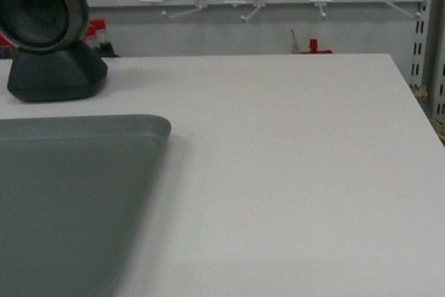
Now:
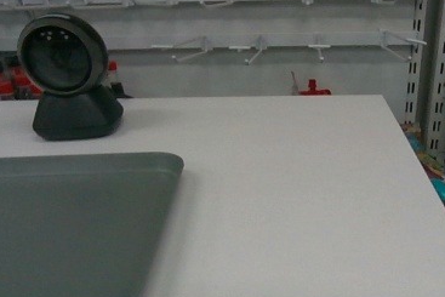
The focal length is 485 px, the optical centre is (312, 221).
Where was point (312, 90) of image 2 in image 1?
[313, 50]
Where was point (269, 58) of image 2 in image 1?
[268, 16]
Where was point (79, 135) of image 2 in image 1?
[59, 96]
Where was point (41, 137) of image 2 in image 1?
[17, 99]
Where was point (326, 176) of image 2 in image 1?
[329, 141]
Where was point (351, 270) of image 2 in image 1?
[357, 248]
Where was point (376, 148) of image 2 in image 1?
[383, 111]
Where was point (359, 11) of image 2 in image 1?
out of view
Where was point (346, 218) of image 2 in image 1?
[351, 188]
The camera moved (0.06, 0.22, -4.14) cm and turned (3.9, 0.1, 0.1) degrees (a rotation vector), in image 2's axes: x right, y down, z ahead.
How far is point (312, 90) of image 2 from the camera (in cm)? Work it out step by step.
Match in image 1: (313, 50)
Lens distortion: small
Corrected for the turn = (313, 50) rotated by (-3.9, -0.1, -0.1) degrees = (312, 86)
Shift in y = 86 - 90 = -4 px, too small to triangulate
Depth by eye ≈ 117.2 cm
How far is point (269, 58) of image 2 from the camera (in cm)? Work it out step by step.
Match in image 1: (268, 16)
Lens distortion: small
Corrected for the turn = (268, 16) rotated by (-3.9, -0.1, -0.1) degrees = (268, 54)
Shift in y = 54 - 58 = -4 px, too small to triangulate
Depth by eye ≈ 118.0 cm
